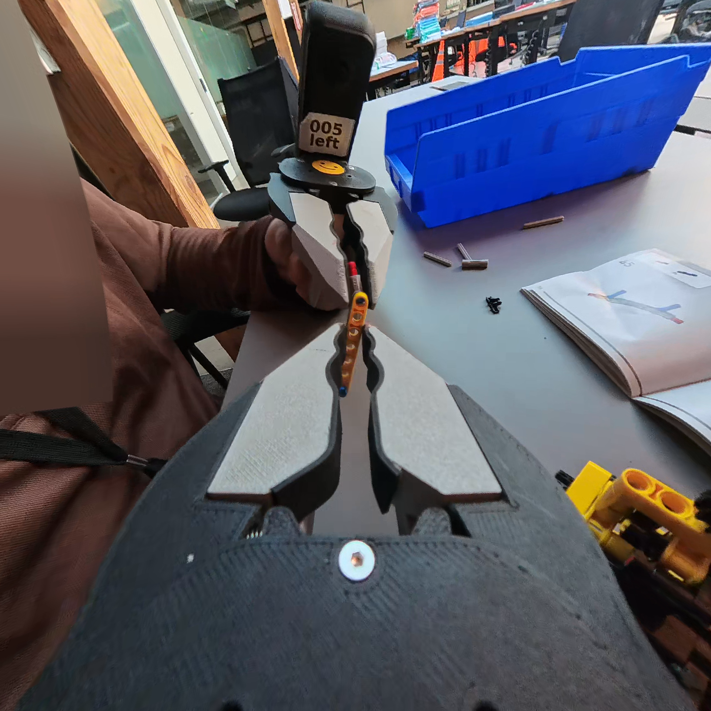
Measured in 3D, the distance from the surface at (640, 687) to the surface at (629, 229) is 368 mm.
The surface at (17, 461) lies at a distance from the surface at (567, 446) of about 317 mm.
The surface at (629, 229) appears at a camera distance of 283 mm.
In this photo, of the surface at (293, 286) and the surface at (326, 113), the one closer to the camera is the surface at (326, 113).
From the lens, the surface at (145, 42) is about 3146 mm away.
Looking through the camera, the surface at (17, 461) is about 176 mm away.
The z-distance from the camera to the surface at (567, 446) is 165 mm.
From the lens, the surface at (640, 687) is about 40 mm away.
